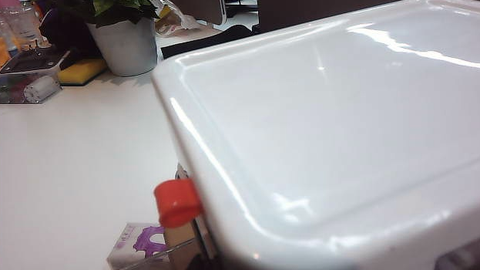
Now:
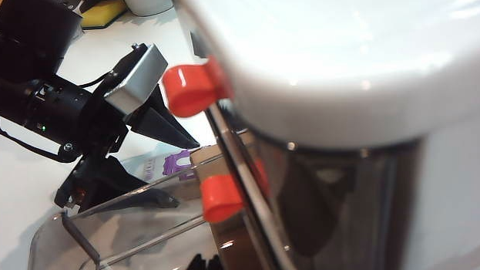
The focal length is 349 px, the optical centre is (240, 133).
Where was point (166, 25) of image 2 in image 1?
[145, 87]
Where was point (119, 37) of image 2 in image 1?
[98, 96]
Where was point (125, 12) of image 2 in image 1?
[104, 71]
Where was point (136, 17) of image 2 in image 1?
[116, 77]
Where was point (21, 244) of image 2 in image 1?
out of view
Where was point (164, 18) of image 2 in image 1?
[143, 80]
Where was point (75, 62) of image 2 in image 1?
[51, 118]
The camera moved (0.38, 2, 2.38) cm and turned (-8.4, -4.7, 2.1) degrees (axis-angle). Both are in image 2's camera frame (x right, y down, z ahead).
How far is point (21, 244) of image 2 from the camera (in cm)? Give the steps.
Match in image 1: out of view, so can't triangulate
Depth by eye ≈ 36.5 cm
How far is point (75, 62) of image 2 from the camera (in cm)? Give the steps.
Match in image 1: (51, 118)
Lens distortion: small
Corrected for the turn = (51, 118) rotated by (8.4, 4.7, -2.1) degrees = (83, 74)
Disparity in y = 74 − 62 = 12 px
Pixels from centre = 74 − 133 = -59 px
Depth = (focal length × move down − pixels from centre × move ahead) ÷ disparity = (349 × 2 − (-59) × 2.38) ÷ 12 = (698 − (-140.42)) ÷ 12 = 838.42 ÷ 12 = 69.9 cm
